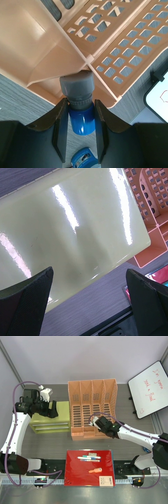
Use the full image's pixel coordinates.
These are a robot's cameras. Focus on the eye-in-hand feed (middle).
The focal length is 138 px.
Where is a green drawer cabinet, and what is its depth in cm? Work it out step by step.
Location: (69, 227)
Endpoints: (26, 185), (82, 288)
Span in the image = √((82 - 26)² + (288 - 185)²) = 117 px
True span ≈ 14.1 cm
Distance from the camera = focal length × true span / span in the image = 138 × 14.1 / 117 = 16.6 cm
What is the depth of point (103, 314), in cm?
40.2
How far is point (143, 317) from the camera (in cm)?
10.4
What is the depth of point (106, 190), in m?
0.17
